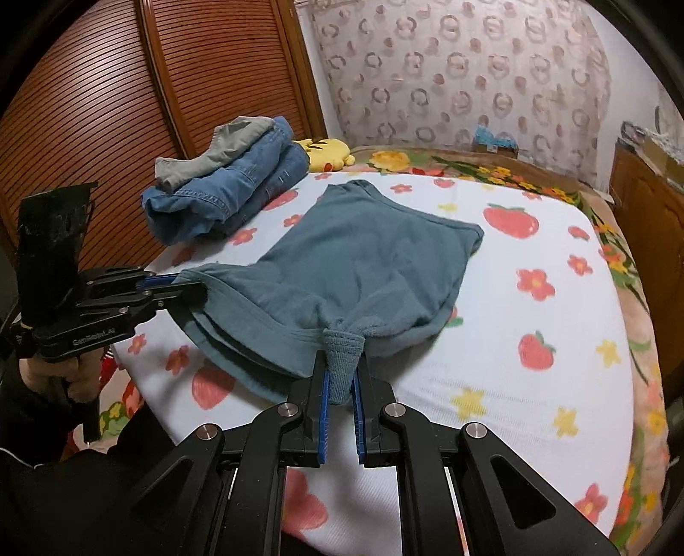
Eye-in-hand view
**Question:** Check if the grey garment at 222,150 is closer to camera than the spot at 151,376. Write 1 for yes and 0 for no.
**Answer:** 0

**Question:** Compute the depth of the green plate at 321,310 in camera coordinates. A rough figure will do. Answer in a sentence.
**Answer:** I can't see the green plate here.

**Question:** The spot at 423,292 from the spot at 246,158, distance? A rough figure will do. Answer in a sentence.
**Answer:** It comes to 0.35 m.

